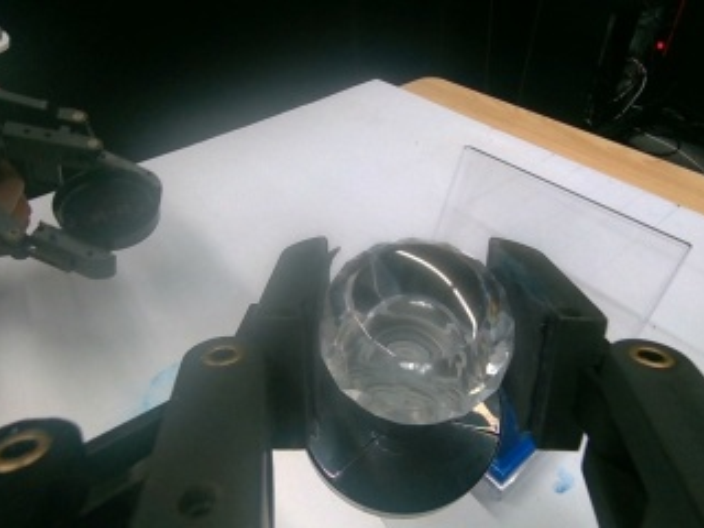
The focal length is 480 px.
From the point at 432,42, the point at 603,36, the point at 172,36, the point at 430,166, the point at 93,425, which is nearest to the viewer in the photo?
the point at 93,425

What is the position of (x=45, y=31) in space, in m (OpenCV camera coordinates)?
(-0.547, -0.414, 0.866)

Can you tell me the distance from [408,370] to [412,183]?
369 millimetres

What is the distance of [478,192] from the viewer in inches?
11.61

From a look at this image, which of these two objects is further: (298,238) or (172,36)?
(172,36)

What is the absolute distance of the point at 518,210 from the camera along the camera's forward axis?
278 millimetres

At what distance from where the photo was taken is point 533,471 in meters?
0.23

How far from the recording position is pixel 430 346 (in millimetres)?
84

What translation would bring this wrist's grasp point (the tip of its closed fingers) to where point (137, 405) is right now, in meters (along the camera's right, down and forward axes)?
(-0.137, 0.076, 0.168)

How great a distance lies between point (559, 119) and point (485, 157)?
1.43 metres

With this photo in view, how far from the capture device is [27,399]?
29.0cm

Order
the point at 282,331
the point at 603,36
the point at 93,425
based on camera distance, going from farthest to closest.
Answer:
the point at 603,36
the point at 93,425
the point at 282,331

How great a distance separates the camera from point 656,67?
1.73 m

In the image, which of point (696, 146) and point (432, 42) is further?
point (696, 146)

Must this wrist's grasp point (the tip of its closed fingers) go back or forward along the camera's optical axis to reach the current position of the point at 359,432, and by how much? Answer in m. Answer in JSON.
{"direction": "back", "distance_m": 0.020}

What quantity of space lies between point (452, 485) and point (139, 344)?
10.82 inches

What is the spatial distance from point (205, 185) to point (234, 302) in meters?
0.17

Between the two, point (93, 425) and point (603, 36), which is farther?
point (603, 36)

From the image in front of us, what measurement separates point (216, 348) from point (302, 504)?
188 millimetres

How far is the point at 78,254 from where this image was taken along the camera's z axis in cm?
25.3

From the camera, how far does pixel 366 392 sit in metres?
0.08

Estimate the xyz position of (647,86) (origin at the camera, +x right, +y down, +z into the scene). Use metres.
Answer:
(1.117, -0.669, 1.753)

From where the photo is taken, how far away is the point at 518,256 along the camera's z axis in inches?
3.71

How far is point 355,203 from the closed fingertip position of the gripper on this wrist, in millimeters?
312

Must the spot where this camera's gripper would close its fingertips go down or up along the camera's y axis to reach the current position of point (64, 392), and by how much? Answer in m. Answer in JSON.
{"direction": "down", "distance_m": 0.071}

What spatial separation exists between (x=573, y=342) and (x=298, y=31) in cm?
133.1

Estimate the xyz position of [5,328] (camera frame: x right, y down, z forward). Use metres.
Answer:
(-0.237, 0.045, 0.334)
